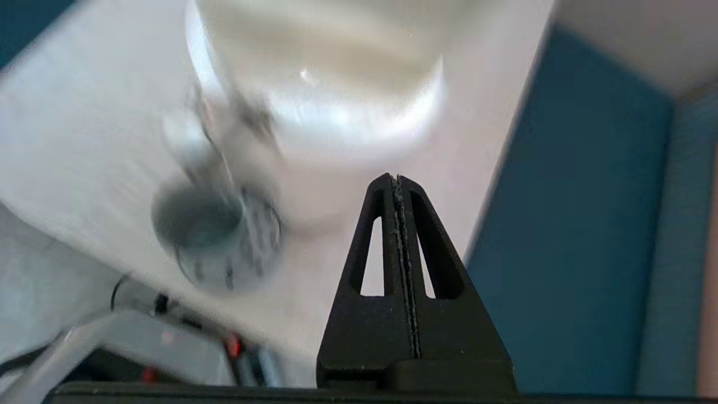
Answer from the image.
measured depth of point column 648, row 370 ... 806 mm
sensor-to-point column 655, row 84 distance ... 1079 mm
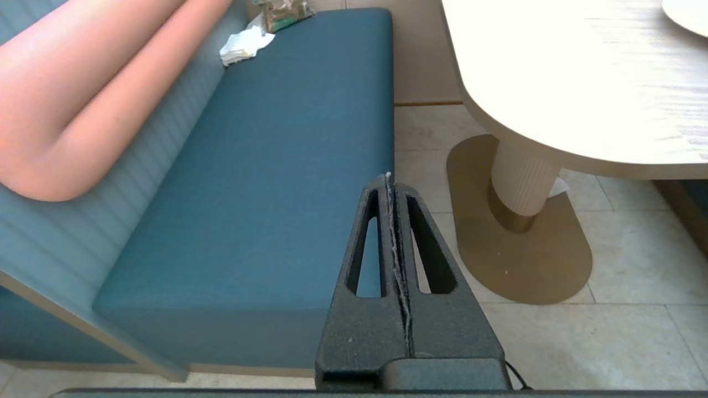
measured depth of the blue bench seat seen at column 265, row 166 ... 769 mm
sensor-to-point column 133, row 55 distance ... 671 mm
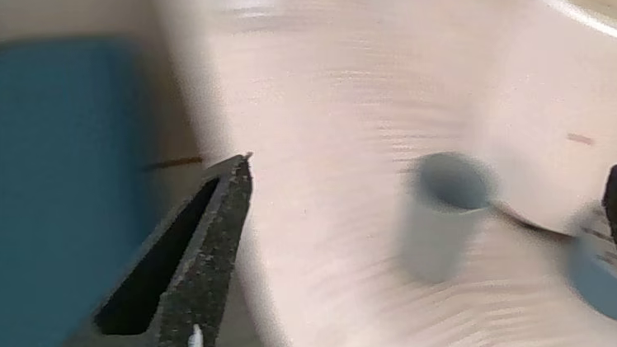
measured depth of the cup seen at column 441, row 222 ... 442 mm
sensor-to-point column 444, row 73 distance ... 835 mm
